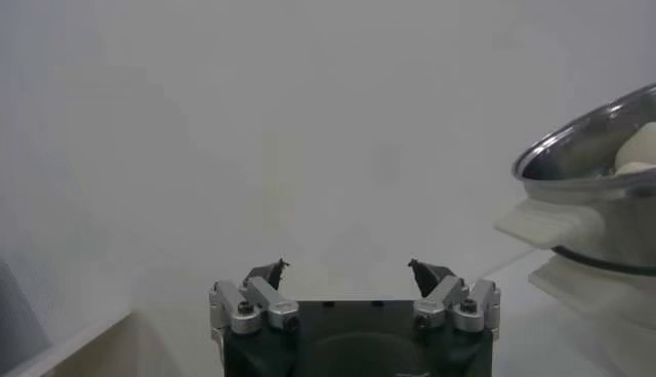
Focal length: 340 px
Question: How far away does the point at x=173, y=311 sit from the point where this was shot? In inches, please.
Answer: Close to 24.5 inches.

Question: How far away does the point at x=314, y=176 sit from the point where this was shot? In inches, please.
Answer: Close to 23.3 inches.

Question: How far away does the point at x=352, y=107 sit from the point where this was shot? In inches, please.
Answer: Close to 22.7 inches.

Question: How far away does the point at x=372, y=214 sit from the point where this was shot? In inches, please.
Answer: Close to 23.5 inches.

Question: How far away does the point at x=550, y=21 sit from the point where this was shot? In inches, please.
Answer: Close to 21.7 inches.

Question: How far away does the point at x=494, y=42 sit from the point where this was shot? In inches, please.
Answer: Close to 22.0 inches.

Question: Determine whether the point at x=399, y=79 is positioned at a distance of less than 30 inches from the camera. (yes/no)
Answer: Yes.

